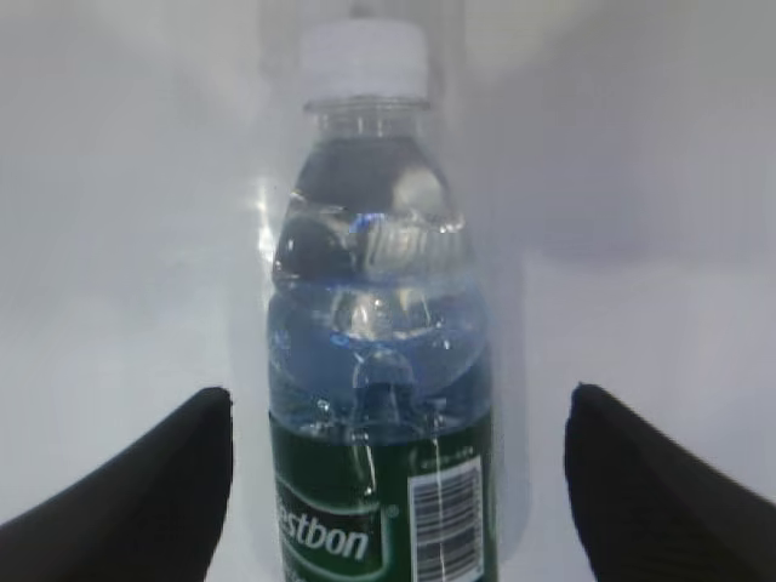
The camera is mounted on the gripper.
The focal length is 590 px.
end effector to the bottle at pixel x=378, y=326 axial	31 mm.
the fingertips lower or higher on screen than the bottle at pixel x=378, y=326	Lower.
